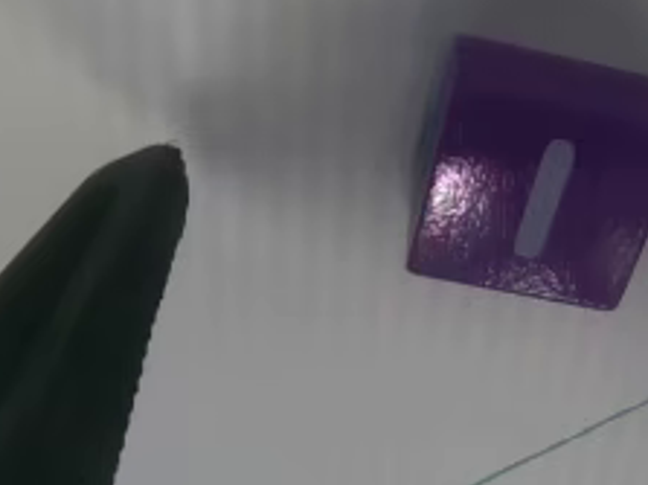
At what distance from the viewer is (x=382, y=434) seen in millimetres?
165

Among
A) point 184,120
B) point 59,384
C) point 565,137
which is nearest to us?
point 59,384

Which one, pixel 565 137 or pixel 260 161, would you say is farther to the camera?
pixel 260 161

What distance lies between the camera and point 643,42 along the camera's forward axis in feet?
0.394

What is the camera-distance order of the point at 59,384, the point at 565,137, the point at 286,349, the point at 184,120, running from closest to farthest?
the point at 59,384 → the point at 565,137 → the point at 184,120 → the point at 286,349

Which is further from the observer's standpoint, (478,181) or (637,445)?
(637,445)

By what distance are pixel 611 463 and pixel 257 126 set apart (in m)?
0.087

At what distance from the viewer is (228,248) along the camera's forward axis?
147mm

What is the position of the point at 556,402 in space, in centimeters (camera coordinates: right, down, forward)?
(4.0, 2.7, 15.6)

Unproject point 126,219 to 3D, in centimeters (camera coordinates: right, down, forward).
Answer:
(-2.2, -0.3, 11.1)

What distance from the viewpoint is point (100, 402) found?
4.03 inches

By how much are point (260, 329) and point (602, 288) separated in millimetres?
58

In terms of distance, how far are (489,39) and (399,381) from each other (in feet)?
0.203

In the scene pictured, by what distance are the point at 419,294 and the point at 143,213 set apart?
5.0 centimetres

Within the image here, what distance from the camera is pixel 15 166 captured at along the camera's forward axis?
0.144 m

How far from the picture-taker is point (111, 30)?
0.425 feet

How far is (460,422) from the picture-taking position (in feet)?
0.530

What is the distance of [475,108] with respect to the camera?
11.3 centimetres

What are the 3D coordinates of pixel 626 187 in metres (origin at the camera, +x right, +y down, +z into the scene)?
(0.038, -0.007, 0.115)

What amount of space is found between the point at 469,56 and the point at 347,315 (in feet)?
0.166

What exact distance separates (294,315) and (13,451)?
0.237 ft

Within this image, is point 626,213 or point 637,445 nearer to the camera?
point 626,213

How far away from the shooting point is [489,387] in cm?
15.6
